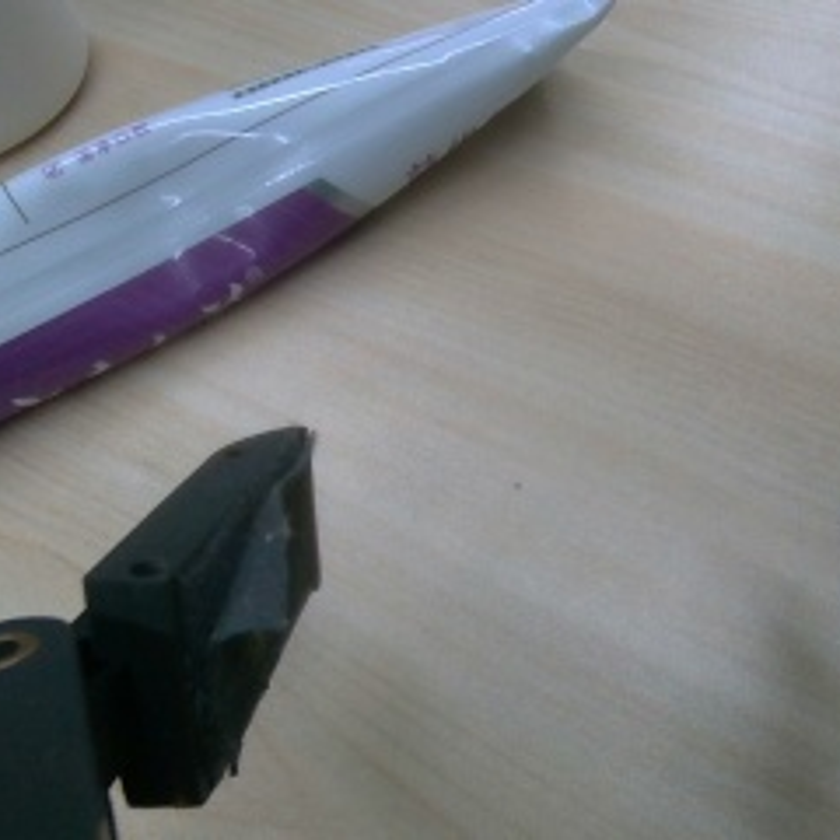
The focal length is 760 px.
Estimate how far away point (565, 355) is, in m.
0.14
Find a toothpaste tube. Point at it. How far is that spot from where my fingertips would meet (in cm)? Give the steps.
Where the fingertips would meet: at (573, 464), depth ~ 11.2 cm
Toothpaste tube: at (145, 229), depth ~ 13.7 cm
Forward = object depth - fingertip depth = 13.7 - 11.2 = 2.5 cm
Right of the fingertips ~ -7.5 cm
Down from the fingertips ~ -4.1 cm
Distance = sqrt(forward**2 + right**2 + down**2) = sqrt(2.5**2 + (-7.5)**2 + (-4.1)**2) = 8.9 cm
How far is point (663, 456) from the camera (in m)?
0.13
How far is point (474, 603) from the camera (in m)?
0.12
